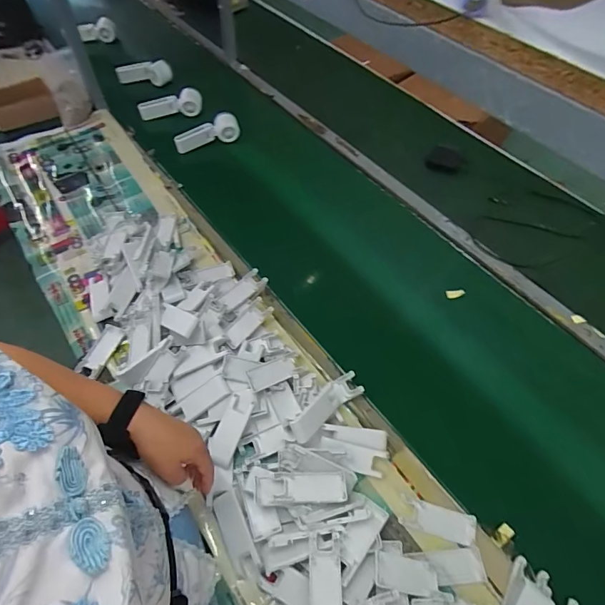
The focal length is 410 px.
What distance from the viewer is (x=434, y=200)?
3.413 ft

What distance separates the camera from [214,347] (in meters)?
0.686

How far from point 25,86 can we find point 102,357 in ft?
2.900

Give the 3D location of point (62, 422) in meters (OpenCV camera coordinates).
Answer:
(-0.159, 0.080, 0.268)

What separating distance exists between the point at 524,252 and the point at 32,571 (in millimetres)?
982

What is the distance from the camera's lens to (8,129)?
41.24 inches

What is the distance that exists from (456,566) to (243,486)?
30.7 centimetres

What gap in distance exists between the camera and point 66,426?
0.269 metres

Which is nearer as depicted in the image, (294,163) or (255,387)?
(255,387)

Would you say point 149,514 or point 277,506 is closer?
point 149,514

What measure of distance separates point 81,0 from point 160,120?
4.220 feet

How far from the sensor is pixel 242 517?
573 millimetres

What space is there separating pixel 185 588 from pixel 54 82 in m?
1.233

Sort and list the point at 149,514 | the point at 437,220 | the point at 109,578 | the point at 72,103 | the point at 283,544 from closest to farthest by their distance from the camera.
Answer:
the point at 109,578 < the point at 149,514 < the point at 283,544 < the point at 437,220 < the point at 72,103

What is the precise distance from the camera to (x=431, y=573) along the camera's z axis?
1.803 ft

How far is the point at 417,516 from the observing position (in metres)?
0.595

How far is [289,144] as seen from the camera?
1098 millimetres

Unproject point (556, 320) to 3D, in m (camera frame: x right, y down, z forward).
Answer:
(0.492, 0.035, 0.818)

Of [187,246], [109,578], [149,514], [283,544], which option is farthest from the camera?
[187,246]

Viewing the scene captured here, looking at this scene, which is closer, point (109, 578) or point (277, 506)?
point (109, 578)

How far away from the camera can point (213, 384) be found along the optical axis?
65.8cm

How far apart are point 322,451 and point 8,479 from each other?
44.1 cm

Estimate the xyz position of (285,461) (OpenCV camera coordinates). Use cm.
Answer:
(-2.6, 23.0, 60.1)
